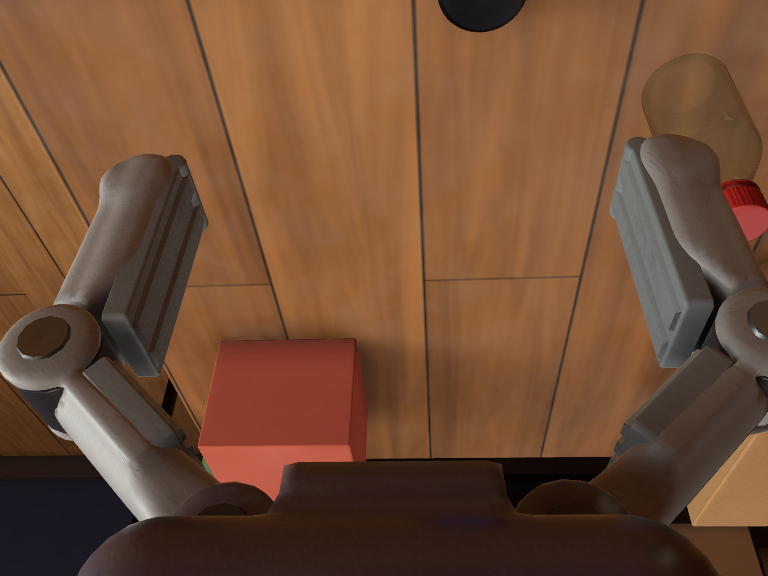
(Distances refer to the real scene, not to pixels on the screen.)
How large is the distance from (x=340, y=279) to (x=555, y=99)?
0.826 feet

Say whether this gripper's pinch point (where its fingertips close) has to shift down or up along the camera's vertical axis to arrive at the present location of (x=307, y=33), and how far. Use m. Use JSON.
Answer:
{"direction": "up", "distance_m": 0.145}

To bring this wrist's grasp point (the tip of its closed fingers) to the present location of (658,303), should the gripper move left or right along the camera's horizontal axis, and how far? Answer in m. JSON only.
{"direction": "right", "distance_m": 0.035}

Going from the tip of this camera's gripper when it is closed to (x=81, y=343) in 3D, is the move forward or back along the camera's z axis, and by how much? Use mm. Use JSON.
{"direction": "back", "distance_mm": 28}

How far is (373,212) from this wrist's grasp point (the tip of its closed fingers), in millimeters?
457

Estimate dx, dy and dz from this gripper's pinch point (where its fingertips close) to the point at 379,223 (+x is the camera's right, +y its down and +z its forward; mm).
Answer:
(-7, -35, 464)

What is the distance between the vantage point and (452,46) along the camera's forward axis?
457 mm

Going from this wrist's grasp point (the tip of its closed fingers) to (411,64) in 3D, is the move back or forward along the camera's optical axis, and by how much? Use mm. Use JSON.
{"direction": "forward", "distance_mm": 349}

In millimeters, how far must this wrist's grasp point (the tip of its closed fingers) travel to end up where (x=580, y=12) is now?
373

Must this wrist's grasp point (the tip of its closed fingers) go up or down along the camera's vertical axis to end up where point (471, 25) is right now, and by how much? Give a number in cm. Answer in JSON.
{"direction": "up", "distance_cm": 13.6}

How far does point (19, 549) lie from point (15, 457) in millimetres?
370

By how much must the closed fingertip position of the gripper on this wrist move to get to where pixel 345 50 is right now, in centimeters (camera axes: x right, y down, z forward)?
(-2.8, -13.7, 34.3)

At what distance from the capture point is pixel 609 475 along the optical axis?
0.08 metres

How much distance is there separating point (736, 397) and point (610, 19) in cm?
41.5

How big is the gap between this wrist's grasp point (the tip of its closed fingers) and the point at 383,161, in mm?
421

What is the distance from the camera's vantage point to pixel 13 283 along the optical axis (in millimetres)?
1922

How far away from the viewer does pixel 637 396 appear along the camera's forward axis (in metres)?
0.78

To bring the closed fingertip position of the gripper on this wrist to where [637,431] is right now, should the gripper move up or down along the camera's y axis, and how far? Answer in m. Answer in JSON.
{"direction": "down", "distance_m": 0.035}

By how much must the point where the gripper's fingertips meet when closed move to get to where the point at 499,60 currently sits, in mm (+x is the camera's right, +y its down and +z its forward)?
(73, -132, 345)

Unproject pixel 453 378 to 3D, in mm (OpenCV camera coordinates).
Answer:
(75, 98, 762)
